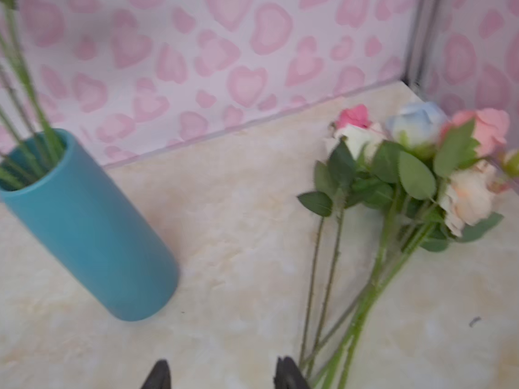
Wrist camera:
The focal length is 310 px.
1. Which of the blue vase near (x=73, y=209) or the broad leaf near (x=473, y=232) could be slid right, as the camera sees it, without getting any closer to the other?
the broad leaf
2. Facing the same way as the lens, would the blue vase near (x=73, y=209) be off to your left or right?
left
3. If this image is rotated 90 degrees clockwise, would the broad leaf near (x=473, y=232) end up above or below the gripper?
below
